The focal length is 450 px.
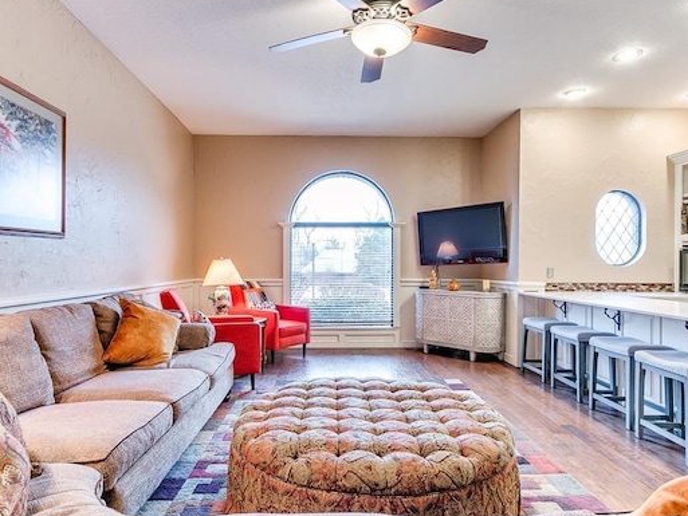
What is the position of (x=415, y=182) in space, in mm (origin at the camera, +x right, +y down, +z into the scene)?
(958, -1010, 6116)

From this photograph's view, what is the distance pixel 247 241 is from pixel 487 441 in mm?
4853

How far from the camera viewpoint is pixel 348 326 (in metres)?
6.08

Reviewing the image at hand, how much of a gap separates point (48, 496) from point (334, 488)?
85 centimetres

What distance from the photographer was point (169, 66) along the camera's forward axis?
12.7 ft

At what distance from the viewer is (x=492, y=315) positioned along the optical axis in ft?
17.1

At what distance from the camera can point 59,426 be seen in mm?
1745

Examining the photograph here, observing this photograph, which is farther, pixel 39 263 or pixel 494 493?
pixel 39 263

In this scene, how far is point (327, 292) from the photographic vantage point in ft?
20.1

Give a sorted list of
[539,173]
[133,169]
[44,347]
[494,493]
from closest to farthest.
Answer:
[494,493]
[44,347]
[133,169]
[539,173]

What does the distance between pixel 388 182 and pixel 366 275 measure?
1.28m

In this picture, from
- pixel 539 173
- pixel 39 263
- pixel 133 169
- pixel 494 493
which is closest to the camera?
pixel 494 493

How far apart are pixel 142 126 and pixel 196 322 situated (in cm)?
196

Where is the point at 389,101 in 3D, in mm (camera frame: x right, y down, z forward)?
(475, -1634, 4741)

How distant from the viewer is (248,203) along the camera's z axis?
6097 mm

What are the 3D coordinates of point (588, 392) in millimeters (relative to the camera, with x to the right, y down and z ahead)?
(2112, 1162, 3901)

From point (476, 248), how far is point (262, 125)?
3034 millimetres

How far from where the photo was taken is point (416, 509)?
1.50 m

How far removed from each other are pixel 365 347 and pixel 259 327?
236cm

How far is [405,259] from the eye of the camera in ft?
20.1

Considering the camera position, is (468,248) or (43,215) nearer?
(43,215)

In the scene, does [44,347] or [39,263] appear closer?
[44,347]

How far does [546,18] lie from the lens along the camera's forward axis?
3122 millimetres
